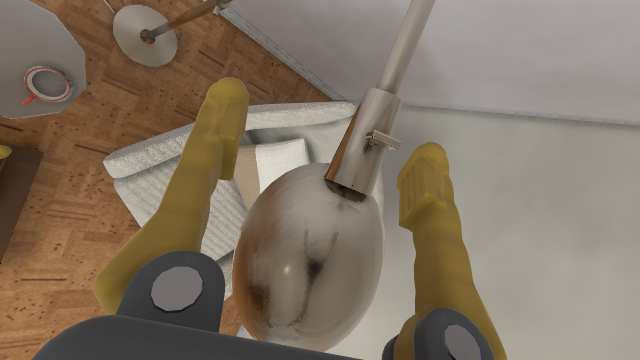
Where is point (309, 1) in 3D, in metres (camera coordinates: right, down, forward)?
(-0.040, -0.679, 1.023)

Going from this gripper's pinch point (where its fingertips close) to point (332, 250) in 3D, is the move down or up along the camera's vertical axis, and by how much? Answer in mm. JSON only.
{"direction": "down", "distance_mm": 71}

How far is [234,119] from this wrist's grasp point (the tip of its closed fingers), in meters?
0.05

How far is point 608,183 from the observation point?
3.196ft

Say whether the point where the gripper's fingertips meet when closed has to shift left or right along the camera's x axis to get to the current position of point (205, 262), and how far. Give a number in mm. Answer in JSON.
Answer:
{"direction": "left", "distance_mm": 30}

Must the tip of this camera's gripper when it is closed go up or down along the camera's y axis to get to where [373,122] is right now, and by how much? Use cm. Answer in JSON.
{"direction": "up", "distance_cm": 2.4}

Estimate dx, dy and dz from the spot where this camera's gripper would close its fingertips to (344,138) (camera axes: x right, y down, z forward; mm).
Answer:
(15, -13, 88)

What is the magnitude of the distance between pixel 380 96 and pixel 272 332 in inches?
7.77

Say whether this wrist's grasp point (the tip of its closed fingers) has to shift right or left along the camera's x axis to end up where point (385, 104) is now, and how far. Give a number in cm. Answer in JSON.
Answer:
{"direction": "right", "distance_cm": 4.7}

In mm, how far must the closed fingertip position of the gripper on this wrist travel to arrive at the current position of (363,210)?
94

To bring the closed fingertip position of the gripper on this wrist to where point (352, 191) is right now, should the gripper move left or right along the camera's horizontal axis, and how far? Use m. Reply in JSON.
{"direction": "right", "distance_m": 0.022}

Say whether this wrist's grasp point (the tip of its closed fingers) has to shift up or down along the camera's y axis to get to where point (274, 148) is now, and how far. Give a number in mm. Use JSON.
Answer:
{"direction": "up", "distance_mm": 97}

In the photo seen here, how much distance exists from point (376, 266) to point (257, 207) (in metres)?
0.11

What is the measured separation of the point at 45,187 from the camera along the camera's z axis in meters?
1.14

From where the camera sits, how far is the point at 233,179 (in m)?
1.16

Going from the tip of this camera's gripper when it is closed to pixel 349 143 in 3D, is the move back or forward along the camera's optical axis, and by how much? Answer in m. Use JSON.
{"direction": "forward", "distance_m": 0.081}

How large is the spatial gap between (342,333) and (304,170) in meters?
0.14

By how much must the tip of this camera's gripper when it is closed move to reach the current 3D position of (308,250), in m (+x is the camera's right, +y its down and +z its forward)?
(-0.013, 0.070, 0.054)

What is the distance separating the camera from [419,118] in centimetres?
154.7

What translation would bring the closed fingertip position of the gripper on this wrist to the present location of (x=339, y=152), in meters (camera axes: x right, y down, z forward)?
(0.011, -0.001, 0.085)
